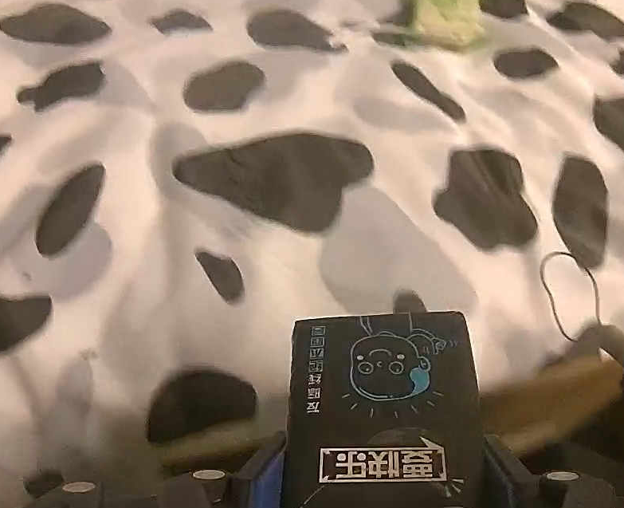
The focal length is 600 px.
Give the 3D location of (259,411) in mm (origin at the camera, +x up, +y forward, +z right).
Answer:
(-67, 250, -24)

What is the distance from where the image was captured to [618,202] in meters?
0.333

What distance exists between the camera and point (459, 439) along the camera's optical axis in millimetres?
130

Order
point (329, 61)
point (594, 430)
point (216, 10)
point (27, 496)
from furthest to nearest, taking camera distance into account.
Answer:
point (216, 10), point (329, 61), point (594, 430), point (27, 496)

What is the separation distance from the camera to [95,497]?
8.5 centimetres

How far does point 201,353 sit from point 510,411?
5.41 inches

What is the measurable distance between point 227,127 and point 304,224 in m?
0.083

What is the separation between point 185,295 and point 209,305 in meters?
0.012

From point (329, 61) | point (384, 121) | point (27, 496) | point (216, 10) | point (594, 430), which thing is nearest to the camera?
point (27, 496)

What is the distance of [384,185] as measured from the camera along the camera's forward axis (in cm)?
31.5

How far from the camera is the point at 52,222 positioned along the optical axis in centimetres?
26.8

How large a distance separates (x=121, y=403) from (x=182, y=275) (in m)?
0.064

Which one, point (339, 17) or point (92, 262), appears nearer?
point (92, 262)

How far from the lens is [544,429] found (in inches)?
10.86

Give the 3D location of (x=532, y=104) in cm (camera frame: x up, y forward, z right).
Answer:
(10.7, 38.5, 15.0)

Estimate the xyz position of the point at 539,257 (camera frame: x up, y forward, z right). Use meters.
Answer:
(0.000, 0.308, 0.124)

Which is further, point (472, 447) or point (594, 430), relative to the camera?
point (594, 430)

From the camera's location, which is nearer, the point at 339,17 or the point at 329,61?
the point at 329,61

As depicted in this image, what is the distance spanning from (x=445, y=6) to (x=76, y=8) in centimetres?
28.2

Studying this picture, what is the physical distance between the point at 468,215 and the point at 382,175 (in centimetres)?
5.1

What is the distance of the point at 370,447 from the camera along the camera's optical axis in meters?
0.132

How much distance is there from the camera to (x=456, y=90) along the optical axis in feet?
1.257

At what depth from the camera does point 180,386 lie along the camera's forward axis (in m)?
0.245
